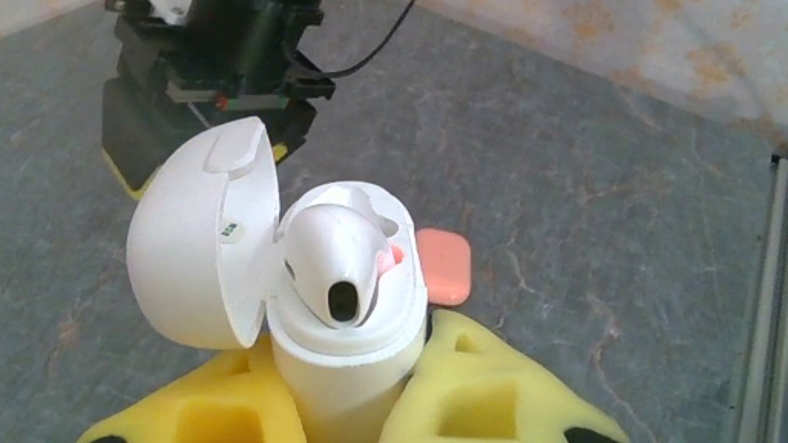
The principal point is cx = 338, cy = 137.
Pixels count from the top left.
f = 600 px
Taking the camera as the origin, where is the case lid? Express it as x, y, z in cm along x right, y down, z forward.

(-1.5, 0.9, 6.8)

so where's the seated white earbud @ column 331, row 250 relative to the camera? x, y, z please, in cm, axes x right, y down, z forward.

(-0.1, 1.3, 6.9)

